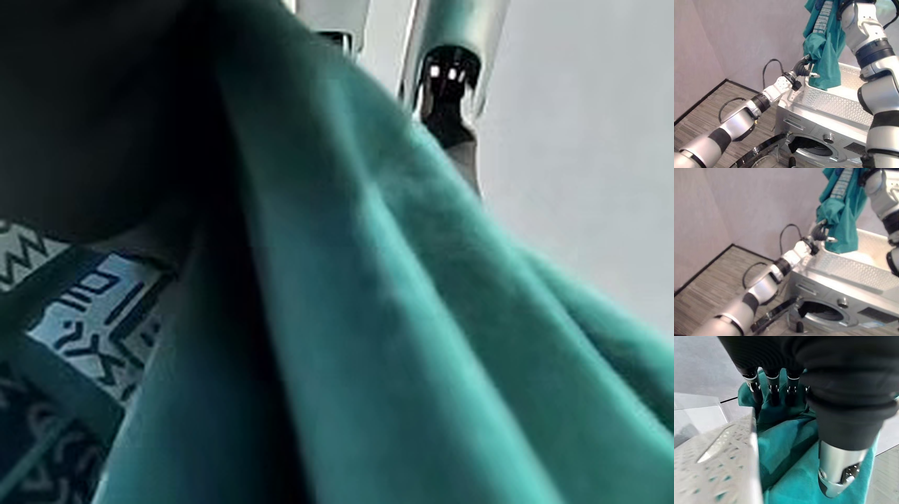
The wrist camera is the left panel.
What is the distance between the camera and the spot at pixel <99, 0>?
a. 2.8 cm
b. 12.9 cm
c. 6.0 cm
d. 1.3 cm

c

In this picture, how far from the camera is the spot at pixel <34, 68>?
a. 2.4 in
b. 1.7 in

a

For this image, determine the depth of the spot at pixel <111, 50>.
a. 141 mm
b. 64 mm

b

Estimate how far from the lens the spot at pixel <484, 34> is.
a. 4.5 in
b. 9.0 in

a

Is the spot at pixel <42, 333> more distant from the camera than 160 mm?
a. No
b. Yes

a

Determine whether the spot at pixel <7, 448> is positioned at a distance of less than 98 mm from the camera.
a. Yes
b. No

a

